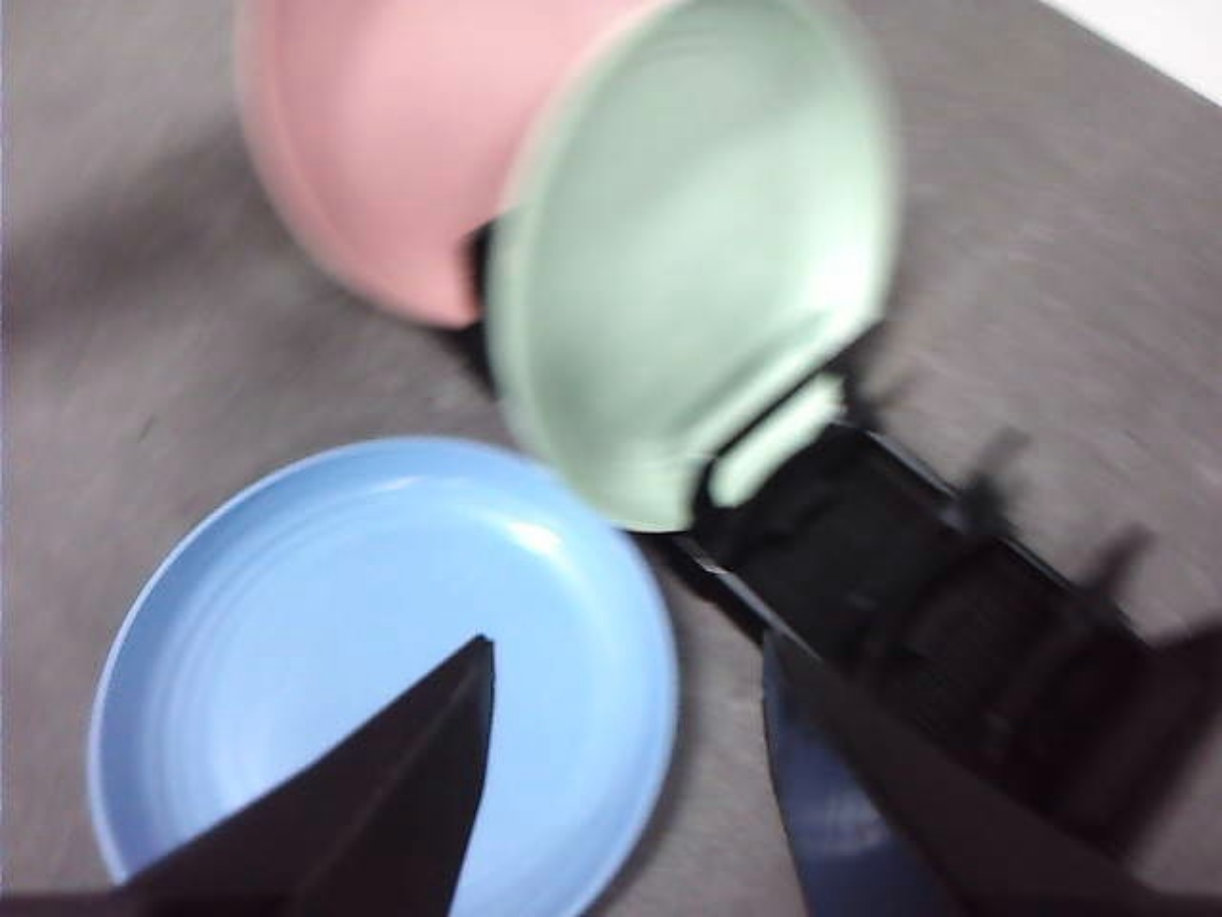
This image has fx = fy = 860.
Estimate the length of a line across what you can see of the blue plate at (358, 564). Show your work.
Real size ≈ 19.7 cm
Edges: (117, 641), (676, 701)
Size in pixels = √((676 - 117)² + (701 - 641)²) = 562 px
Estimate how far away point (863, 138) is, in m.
0.360
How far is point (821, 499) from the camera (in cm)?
36.8
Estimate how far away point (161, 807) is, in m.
0.289
